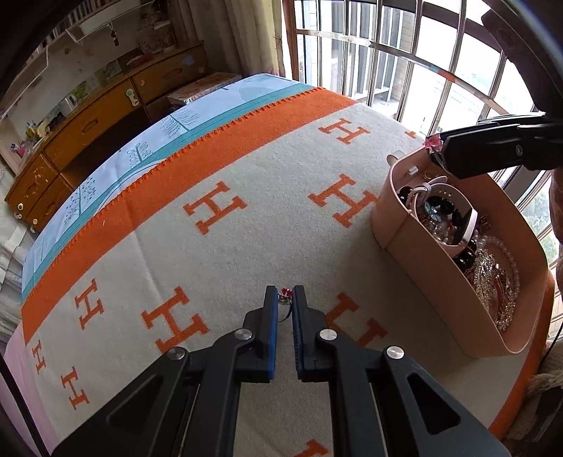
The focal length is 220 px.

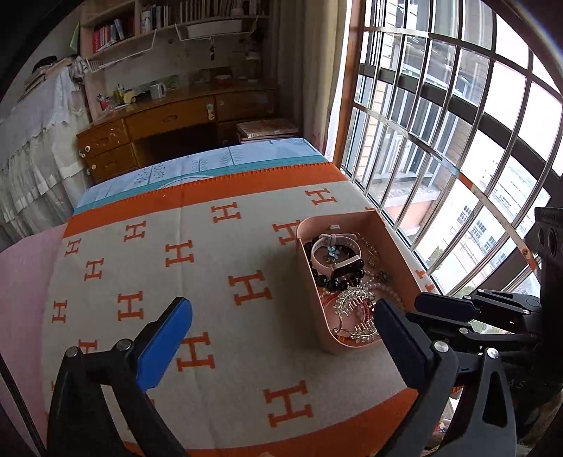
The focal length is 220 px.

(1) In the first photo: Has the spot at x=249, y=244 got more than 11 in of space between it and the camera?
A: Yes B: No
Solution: B
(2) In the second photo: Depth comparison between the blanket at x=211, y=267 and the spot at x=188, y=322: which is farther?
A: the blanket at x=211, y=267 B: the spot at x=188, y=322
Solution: A
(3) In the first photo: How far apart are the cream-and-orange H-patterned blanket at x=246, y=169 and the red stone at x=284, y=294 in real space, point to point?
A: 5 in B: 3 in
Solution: A
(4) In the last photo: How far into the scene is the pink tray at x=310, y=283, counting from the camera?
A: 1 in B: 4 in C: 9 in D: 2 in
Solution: C
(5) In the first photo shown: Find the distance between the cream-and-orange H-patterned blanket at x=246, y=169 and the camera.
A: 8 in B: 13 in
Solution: A
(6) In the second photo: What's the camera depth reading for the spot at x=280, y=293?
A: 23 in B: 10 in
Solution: B
